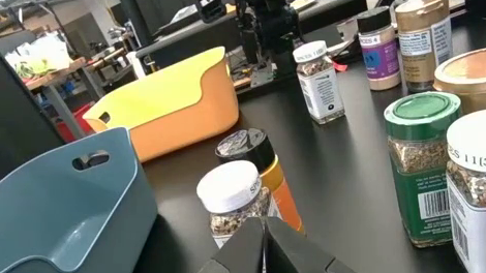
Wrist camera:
1. Splitting the photo down the middle, which half would be wrong to throw away if the green-lidded jar at pixel (421,115) is needed, left or right?
right
2. If a cursor that belongs on the green-lidded jar at pixel (421,115) sat on the white lid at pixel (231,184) instead, which way would it be off, right or left?
left
3. If the camera image is displayed rotated a half-turn, which side, right or left, would the white lid be on relative to the white-lidded spice jar at pixel (315,70)?
right
4. Reading the picture upward from its lower edge, which comes last, the white lid or the green-lidded jar at pixel (421,115)?
the green-lidded jar
5. Scanning the photo bottom row first and moving up, which gets encountered later, the green-lidded jar at pixel (421,115) or the white lid?
the green-lidded jar
